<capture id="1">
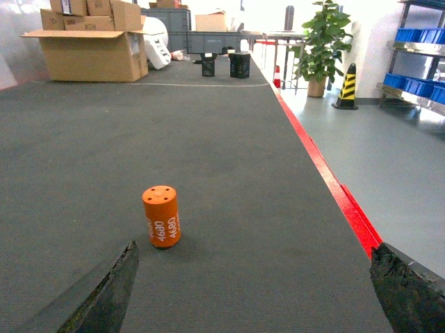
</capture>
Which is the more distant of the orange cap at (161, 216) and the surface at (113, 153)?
surface at (113, 153)
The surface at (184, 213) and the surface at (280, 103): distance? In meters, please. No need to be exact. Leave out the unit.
0.78
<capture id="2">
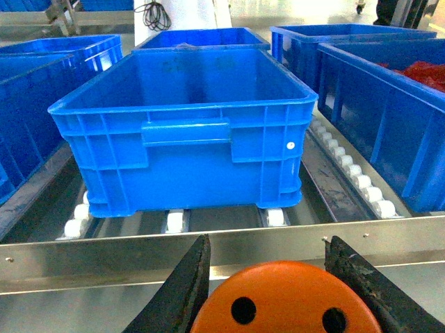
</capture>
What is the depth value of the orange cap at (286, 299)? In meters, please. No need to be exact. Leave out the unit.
0.06
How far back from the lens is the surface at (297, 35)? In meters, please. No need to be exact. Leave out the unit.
0.84
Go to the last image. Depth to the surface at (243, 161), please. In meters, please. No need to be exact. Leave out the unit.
0.36
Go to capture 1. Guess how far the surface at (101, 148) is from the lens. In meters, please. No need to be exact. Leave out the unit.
0.71
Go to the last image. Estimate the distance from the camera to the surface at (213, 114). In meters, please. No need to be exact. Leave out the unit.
0.32
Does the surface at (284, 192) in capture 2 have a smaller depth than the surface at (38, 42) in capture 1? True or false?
True.
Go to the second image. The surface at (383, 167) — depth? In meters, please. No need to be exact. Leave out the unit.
0.49
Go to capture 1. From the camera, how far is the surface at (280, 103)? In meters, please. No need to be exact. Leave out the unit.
1.10
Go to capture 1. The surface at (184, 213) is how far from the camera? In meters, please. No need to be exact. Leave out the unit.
0.46
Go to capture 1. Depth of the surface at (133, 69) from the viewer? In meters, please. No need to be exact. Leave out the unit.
1.46
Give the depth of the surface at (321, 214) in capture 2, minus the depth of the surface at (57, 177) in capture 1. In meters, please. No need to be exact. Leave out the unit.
-0.16
